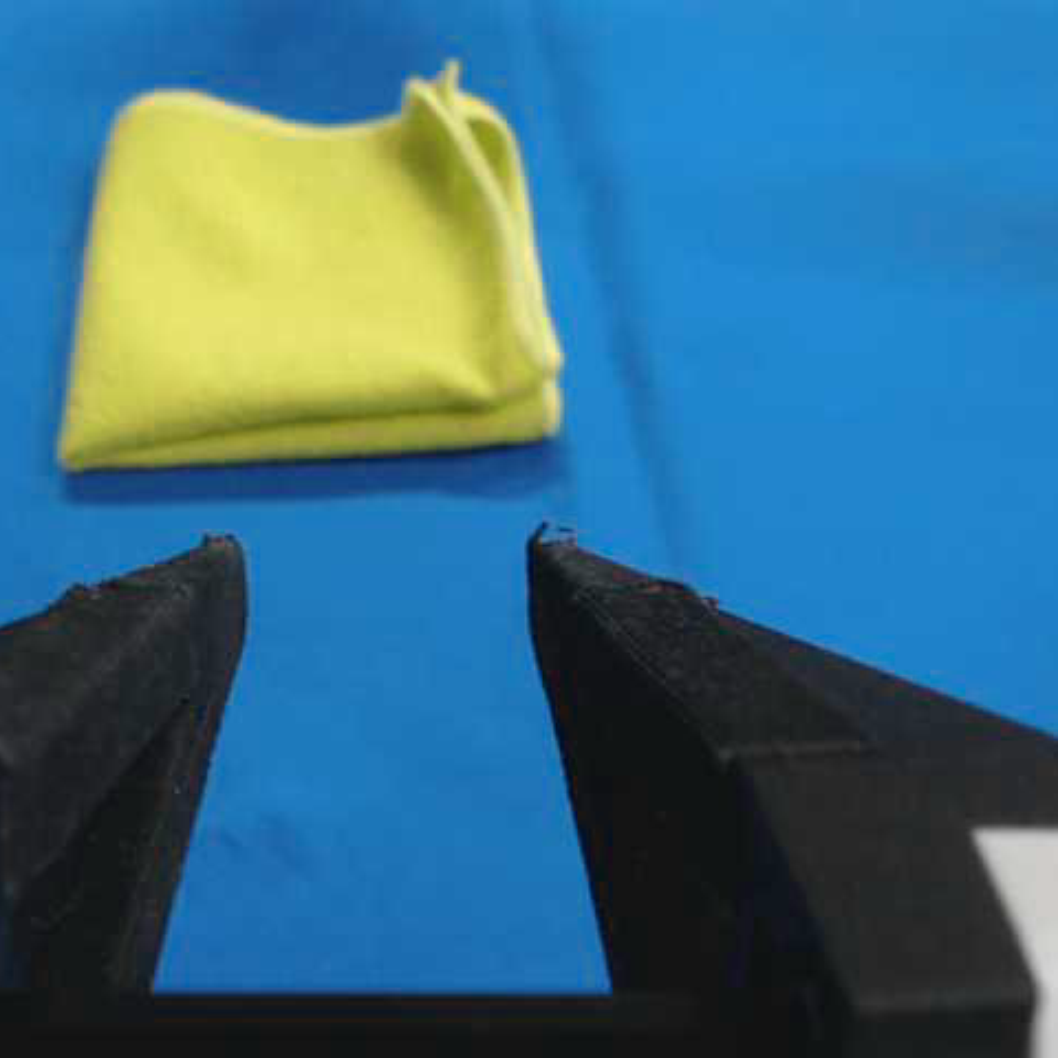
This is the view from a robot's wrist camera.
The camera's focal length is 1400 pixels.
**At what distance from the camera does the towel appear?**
Approx. 42.4 centimeters

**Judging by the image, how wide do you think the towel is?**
Approx. 13.8 centimeters

